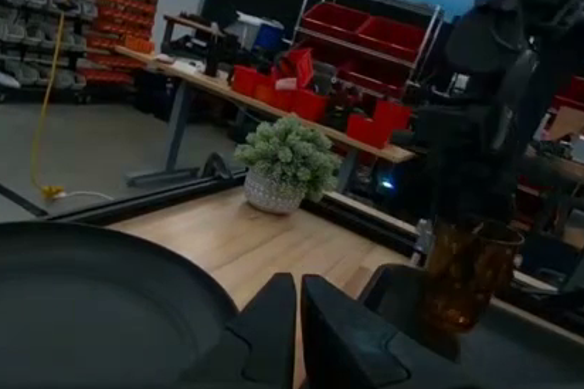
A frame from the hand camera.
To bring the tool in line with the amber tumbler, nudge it right.
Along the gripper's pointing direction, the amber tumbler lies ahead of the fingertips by 34 cm.
